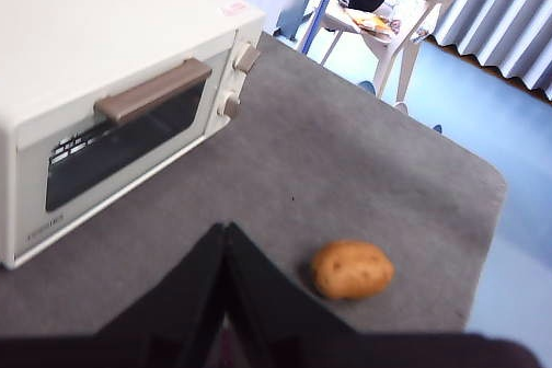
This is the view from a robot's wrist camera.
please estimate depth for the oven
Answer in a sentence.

From where the picture was taken, the oven is about 39.3 centimetres away.

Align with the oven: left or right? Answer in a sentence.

The oven lies to the gripper's left.

